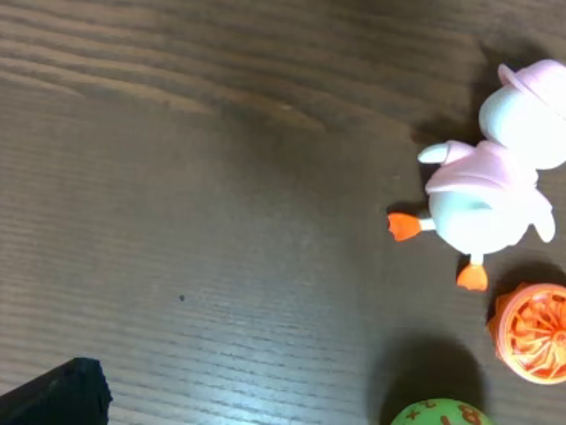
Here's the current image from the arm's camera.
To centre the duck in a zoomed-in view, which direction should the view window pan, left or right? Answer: right
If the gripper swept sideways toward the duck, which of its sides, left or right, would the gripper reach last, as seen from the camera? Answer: right
